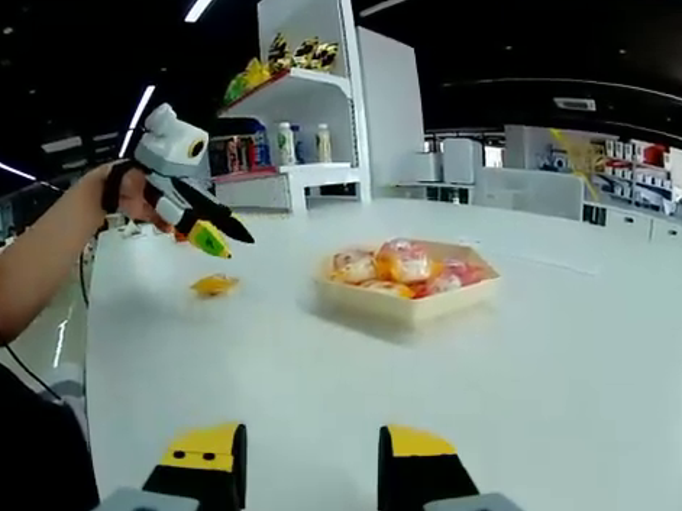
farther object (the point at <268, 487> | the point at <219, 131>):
the point at <219, 131>
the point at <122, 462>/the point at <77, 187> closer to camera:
the point at <122, 462>
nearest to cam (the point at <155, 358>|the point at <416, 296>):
the point at <155, 358>
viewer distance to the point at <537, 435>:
4.9 in
